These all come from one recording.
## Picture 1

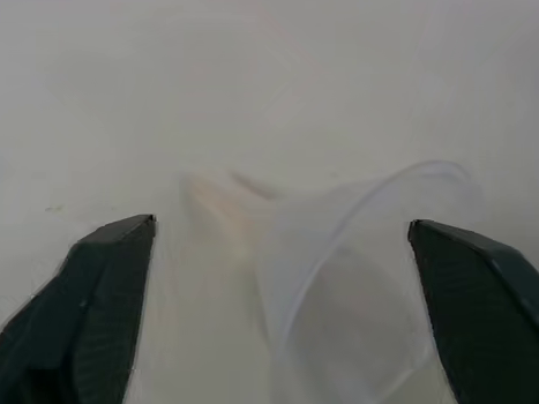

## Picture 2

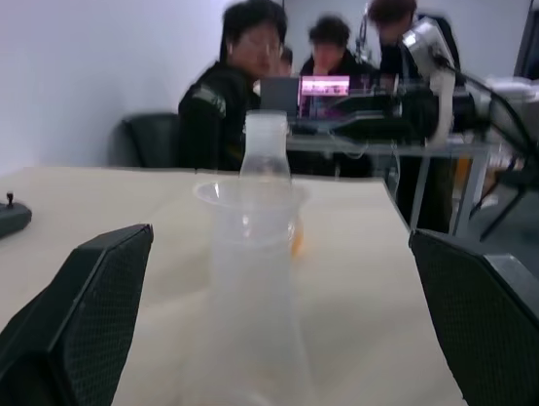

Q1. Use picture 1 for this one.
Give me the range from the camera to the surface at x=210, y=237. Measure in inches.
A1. 6.3

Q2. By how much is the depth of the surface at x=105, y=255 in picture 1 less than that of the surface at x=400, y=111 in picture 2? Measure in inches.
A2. 10.6

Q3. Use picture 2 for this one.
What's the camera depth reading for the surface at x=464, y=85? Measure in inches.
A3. 13.8

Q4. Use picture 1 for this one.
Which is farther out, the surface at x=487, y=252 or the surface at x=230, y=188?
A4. surface at x=230, y=188

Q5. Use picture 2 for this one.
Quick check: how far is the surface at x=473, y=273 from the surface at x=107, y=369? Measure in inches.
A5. 2.8

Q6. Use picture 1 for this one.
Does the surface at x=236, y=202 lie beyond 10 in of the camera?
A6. no

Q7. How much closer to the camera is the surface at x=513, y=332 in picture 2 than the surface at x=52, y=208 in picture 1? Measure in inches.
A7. 4.2

